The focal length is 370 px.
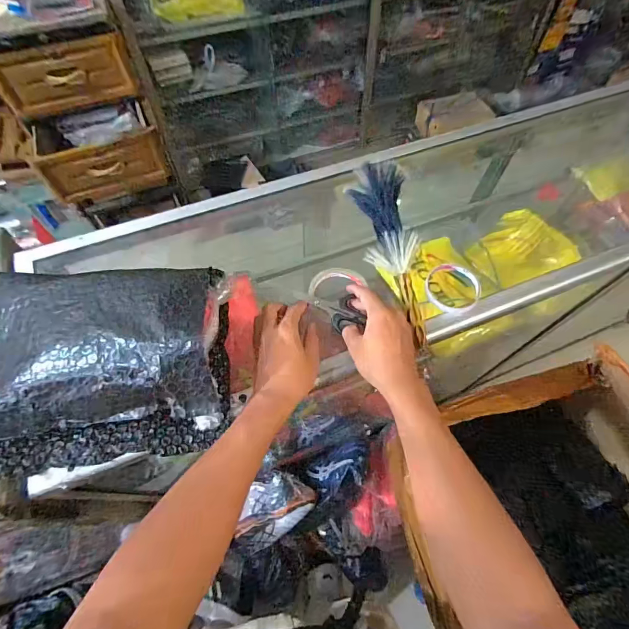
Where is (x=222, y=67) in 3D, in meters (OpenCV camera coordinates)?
(-0.380, -1.016, 1.538)

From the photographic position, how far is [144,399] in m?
0.42

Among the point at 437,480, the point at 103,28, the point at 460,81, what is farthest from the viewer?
the point at 460,81

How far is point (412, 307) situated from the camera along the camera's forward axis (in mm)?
534

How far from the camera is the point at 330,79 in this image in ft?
5.50

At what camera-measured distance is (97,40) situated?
121.2 centimetres

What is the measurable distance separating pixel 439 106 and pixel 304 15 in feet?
2.56

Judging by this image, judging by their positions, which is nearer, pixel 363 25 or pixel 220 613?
pixel 220 613

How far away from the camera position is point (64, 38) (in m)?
1.18

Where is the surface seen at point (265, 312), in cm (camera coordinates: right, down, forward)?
(-6.7, -0.2, 51.1)

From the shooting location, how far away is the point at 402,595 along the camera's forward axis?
1.08m

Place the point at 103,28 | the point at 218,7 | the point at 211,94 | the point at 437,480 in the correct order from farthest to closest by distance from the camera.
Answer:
the point at 211,94 → the point at 218,7 → the point at 103,28 → the point at 437,480

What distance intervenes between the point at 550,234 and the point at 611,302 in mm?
1181

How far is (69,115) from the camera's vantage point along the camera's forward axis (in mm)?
1325

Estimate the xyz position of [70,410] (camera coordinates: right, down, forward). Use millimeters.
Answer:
(-275, 109, 422)

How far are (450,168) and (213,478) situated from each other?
87.1cm

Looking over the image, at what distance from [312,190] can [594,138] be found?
44.44 inches

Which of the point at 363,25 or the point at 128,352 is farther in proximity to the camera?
the point at 363,25

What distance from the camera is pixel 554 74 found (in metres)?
2.22

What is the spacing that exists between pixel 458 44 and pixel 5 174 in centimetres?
198.5

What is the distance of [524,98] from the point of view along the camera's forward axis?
85.88 inches

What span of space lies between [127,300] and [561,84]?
2794mm
